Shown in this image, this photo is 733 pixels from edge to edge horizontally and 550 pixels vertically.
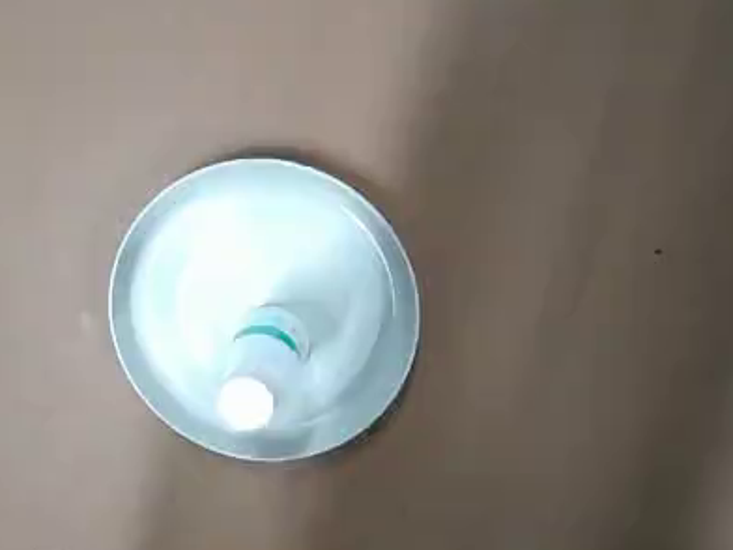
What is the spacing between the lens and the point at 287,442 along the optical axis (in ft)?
1.470

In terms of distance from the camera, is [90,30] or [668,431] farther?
[668,431]

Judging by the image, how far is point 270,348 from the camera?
0.378 m

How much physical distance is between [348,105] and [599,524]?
312 mm

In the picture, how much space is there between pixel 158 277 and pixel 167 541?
188mm

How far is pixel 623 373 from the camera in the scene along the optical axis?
0.451 m

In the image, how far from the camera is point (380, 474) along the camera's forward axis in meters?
0.467

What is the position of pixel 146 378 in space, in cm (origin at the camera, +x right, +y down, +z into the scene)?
(-13.6, 6.4, 44.0)

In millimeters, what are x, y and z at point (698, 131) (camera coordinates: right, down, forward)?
(185, -79, 420)

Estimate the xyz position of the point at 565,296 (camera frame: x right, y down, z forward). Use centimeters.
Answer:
(11.9, 1.4, 44.1)

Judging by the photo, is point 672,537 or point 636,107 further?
point 672,537

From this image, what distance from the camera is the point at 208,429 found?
17.61 inches

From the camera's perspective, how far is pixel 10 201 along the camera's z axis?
43.1 cm

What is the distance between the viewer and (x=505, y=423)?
459 mm

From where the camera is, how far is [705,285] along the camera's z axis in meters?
0.439

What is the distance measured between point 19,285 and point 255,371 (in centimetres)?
19.0

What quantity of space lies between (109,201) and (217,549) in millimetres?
243

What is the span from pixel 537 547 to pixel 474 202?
23.4cm

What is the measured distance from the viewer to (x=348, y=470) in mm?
467

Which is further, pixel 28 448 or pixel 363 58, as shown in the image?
pixel 28 448

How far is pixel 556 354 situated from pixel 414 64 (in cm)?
19.1
